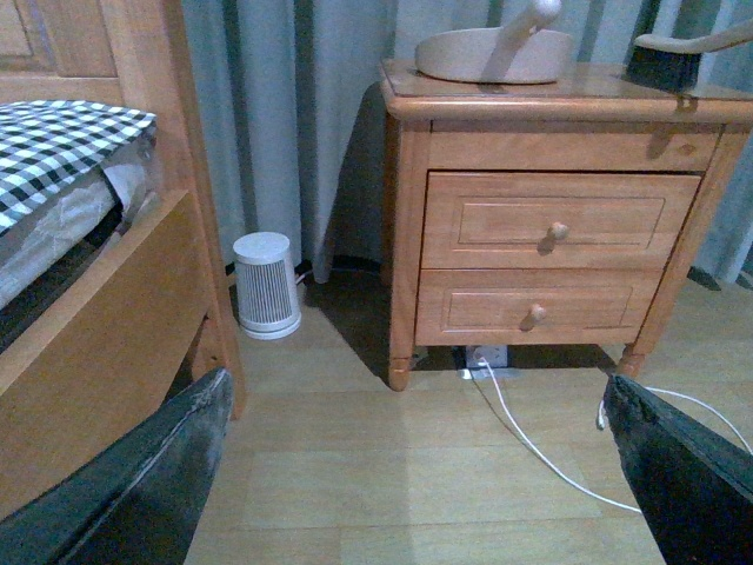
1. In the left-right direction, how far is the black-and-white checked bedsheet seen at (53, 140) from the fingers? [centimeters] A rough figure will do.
28 left
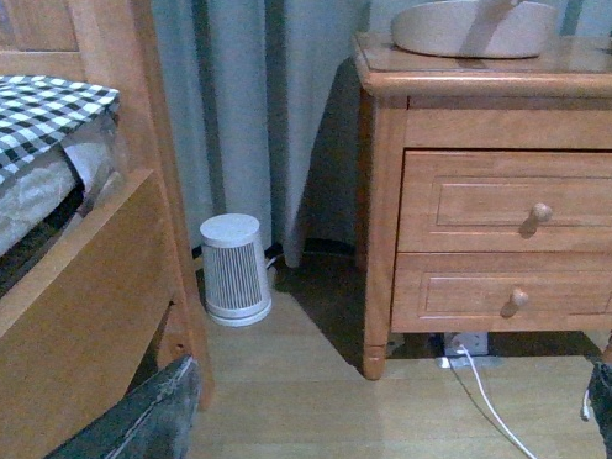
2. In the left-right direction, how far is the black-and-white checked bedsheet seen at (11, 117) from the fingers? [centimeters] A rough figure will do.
28 left
